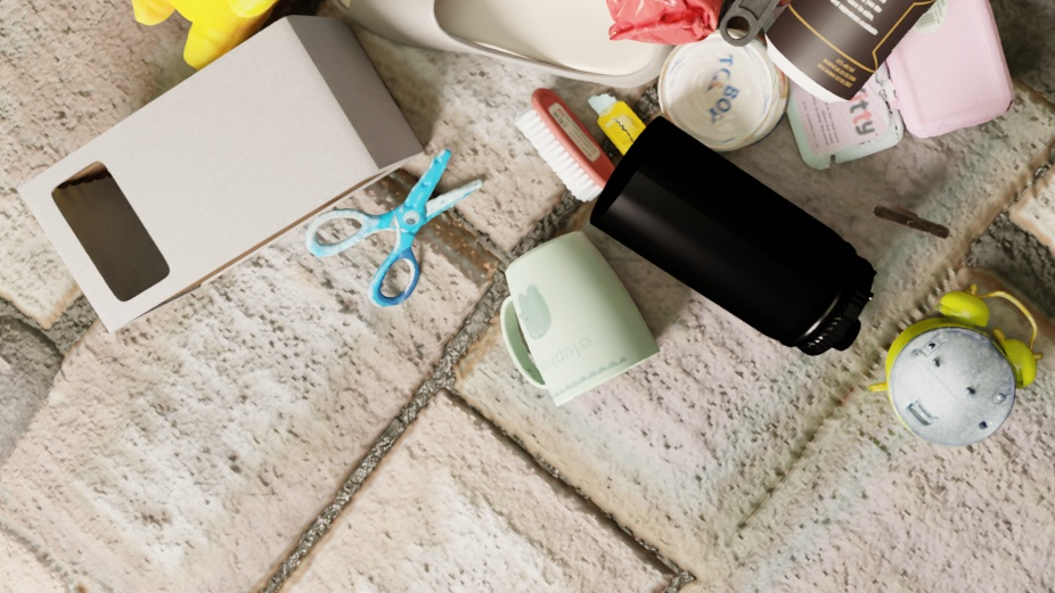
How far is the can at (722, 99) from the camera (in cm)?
72.7
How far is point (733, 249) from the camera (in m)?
0.664
